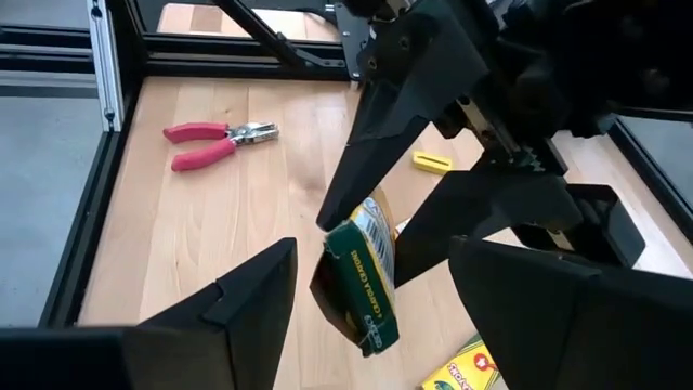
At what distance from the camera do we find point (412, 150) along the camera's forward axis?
0.490 metres

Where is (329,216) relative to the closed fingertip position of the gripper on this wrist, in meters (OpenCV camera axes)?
(-0.016, -0.010, 0.023)

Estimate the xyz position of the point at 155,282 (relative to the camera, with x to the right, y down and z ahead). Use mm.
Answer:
(-184, 85, 339)

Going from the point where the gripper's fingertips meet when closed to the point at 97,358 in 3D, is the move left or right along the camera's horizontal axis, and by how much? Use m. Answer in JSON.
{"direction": "left", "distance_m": 0.034}

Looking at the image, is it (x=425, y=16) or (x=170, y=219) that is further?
(x=170, y=219)

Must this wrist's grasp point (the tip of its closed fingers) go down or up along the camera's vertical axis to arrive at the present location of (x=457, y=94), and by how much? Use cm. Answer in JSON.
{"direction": "up", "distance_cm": 5.6}

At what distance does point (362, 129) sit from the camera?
0.464 feet

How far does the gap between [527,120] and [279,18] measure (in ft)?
1.901

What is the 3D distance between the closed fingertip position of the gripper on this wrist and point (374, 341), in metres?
0.027

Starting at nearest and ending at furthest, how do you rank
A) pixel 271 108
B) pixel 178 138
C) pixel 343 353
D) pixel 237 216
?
pixel 343 353
pixel 237 216
pixel 178 138
pixel 271 108

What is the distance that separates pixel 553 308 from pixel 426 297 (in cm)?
32.2

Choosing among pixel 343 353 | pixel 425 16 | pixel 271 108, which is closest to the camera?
pixel 425 16

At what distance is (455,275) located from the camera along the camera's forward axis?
10.4 centimetres

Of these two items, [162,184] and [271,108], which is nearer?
[162,184]

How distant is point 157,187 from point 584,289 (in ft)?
1.383

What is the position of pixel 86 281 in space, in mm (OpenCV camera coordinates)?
(-247, 83, 333)

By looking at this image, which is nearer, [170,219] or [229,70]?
[170,219]

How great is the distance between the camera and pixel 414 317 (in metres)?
0.356

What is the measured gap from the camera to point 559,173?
15.2 cm

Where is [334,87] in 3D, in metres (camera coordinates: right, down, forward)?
(-0.017, -0.164, 0.540)

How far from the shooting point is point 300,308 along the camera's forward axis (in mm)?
345

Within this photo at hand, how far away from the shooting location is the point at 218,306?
6.5 cm

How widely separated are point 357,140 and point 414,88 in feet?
0.095

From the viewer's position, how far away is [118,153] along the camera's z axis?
1.361 ft

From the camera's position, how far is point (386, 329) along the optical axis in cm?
10.8

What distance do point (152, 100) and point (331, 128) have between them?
0.245 meters

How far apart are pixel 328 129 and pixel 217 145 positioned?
15.0 cm
